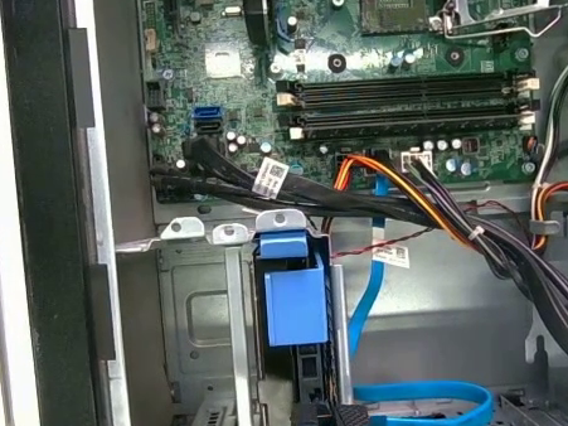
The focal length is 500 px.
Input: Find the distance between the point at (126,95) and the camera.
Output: 272 millimetres
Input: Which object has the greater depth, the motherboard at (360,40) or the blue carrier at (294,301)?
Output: the motherboard
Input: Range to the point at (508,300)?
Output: 336 millimetres
